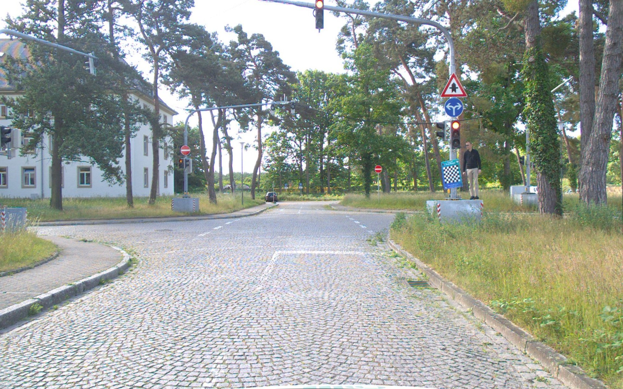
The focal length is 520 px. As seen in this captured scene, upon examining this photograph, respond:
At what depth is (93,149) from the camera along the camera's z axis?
1090 inches

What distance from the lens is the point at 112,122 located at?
32.0 metres

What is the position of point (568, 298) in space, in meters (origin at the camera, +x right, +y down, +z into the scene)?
(2.65, 1.07, 5.51)

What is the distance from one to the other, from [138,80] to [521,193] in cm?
2562

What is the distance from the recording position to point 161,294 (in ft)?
26.5

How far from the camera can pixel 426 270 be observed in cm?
1018

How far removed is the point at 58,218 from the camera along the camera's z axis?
28.5 m

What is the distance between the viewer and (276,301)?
23.7 ft

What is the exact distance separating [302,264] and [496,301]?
5133 mm

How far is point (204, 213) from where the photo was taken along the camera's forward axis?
111ft

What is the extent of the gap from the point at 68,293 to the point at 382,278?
5.17 metres

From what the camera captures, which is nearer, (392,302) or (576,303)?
(576,303)

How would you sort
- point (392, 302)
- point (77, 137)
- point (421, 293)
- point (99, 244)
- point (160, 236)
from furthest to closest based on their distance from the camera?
point (77, 137) > point (160, 236) > point (99, 244) > point (421, 293) > point (392, 302)

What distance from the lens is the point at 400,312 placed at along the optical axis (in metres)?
6.77

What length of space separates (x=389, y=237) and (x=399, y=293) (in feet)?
26.1

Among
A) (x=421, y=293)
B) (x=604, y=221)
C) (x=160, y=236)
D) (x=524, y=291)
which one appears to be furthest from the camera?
(x=160, y=236)

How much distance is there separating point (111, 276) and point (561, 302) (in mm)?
7941

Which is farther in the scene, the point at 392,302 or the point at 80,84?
the point at 80,84

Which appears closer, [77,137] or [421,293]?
[421,293]

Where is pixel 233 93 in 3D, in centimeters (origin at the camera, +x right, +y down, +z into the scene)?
(-601, -677, 3792)

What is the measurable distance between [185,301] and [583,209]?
34.1ft

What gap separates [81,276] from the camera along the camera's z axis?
31.4 ft

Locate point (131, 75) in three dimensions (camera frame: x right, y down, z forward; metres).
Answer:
(-12.23, -7.33, 34.57)
